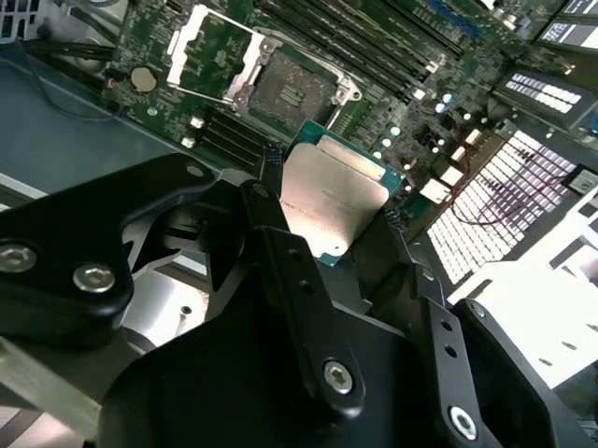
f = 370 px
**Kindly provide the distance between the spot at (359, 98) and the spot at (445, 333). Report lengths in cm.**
26.2 centimetres.

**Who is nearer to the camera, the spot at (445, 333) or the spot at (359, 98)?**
The spot at (445, 333).

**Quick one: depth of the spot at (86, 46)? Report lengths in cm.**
30.6 centimetres.

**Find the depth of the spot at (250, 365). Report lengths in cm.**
6.5 centimetres.

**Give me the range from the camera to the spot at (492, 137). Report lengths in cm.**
30.9 centimetres.

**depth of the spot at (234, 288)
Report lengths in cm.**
9.4 centimetres.

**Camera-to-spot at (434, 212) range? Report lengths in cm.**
34.1 centimetres.

